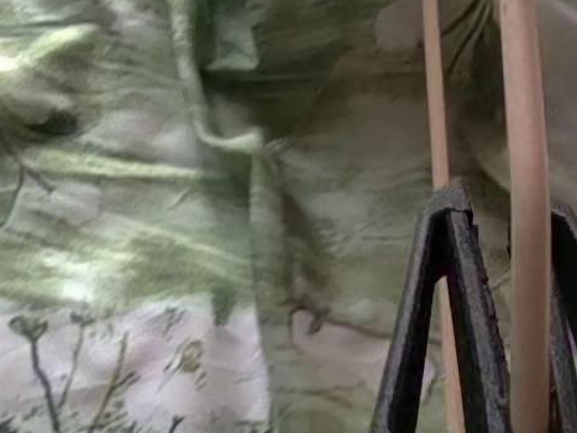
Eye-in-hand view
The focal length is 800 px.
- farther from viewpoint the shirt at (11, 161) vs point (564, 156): The shirt at (11, 161)
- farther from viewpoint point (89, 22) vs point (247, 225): Point (89, 22)
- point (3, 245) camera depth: 277 mm
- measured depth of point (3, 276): 270 mm
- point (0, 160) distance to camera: 289 mm
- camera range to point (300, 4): 285 mm
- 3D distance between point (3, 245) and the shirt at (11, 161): 30 mm
